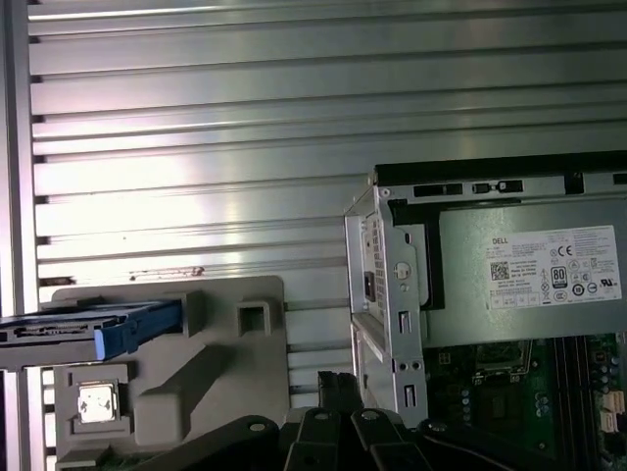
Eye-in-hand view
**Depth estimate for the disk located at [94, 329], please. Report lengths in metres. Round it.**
0.22

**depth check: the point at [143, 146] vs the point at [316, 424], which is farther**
point at [143, 146]

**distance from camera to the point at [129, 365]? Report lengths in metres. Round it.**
0.36

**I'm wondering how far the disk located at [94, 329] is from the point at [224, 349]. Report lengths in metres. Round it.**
0.16

